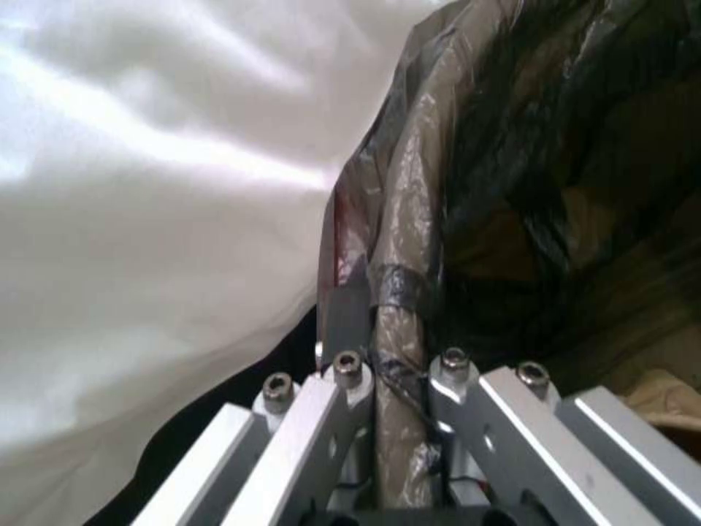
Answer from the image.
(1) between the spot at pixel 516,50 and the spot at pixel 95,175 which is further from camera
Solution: The spot at pixel 95,175.
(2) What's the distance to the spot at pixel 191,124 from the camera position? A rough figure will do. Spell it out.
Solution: Twenty centimetres.
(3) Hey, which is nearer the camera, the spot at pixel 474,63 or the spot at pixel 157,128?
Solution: The spot at pixel 474,63.
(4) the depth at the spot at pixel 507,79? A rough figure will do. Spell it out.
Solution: Fourteen centimetres.
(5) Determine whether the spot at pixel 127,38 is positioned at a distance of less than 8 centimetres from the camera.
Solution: No.
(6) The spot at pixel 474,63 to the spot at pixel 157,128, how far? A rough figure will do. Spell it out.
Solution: Seventeen centimetres.
